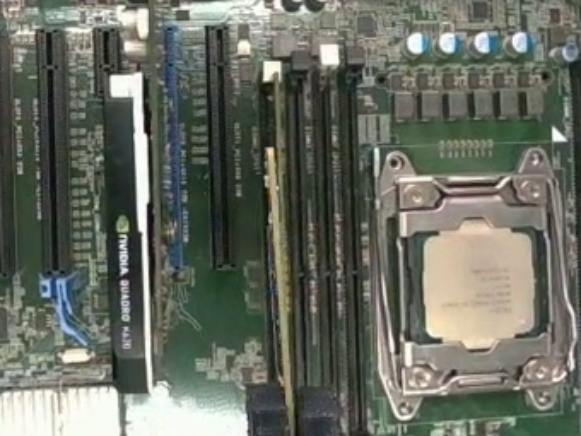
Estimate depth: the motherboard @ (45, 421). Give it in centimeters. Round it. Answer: 24
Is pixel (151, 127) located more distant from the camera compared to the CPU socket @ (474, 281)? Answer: no
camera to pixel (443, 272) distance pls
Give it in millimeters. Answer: 263
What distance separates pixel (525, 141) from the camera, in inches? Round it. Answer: 11
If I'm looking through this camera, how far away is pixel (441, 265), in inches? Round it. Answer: 10
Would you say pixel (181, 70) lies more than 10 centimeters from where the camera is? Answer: yes
